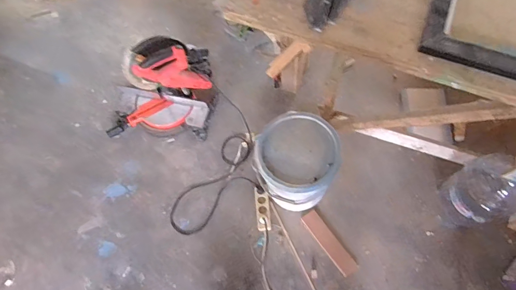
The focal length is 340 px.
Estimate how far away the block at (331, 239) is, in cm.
144.9
